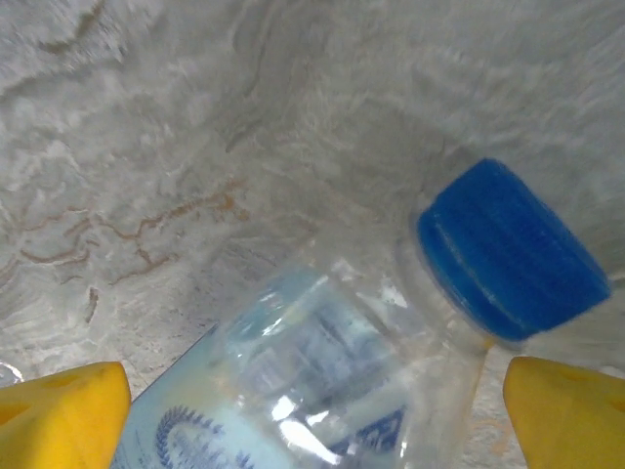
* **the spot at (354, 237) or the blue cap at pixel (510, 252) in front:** The blue cap at pixel (510, 252).
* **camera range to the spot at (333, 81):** 105 mm.
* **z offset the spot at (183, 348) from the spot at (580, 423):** 95 mm.
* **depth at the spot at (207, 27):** 115 mm.
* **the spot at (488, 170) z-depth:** 94 mm.
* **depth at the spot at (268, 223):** 127 mm.
